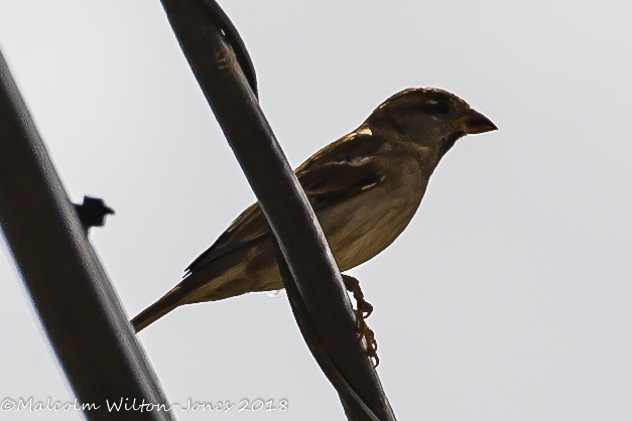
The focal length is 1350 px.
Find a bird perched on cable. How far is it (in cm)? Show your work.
Position in the image: (338, 197)
Opposite edges: (138, 330), (471, 110)
Apparent size = √((471 - 138)² + (330 - 110)²) = 399 px
Actual size ≈ 12.6 cm
Distance = focal length · actual size / apparent size = 1350 · 12.6 / 399 = 42.6 cm
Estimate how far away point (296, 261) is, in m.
0.254
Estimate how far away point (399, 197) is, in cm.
42.3
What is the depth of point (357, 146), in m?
0.453
